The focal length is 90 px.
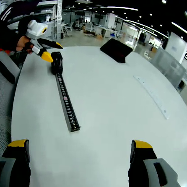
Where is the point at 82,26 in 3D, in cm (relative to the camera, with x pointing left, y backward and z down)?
(44.1, -400.4, -386.9)

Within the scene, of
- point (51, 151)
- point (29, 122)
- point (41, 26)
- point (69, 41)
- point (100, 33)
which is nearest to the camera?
point (51, 151)

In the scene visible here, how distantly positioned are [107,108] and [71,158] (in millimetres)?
179

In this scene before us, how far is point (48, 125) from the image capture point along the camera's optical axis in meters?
0.200

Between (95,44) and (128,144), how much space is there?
129.66 inches

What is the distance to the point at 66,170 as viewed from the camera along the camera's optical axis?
0.445 ft

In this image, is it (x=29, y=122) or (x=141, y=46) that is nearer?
(x=29, y=122)

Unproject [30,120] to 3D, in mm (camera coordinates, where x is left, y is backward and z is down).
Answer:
(171, -193, 76)

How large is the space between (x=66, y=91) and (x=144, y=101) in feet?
1.036

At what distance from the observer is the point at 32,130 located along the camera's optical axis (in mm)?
175

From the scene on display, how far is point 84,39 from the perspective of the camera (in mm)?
3250

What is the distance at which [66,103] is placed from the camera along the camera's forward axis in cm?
25.2

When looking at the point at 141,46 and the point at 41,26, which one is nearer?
the point at 41,26

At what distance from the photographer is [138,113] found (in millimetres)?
289

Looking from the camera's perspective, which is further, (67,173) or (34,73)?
(34,73)

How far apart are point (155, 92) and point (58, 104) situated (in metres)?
0.485

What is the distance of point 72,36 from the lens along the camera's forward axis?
3460 mm

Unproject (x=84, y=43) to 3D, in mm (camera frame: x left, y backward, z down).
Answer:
(253, -2865, -1829)

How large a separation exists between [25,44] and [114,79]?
40.9 centimetres

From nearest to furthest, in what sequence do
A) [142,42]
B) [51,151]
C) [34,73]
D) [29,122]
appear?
1. [51,151]
2. [29,122]
3. [34,73]
4. [142,42]

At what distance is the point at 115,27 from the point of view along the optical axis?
14.140ft

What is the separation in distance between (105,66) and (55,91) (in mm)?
301

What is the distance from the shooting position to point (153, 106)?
0.332 m
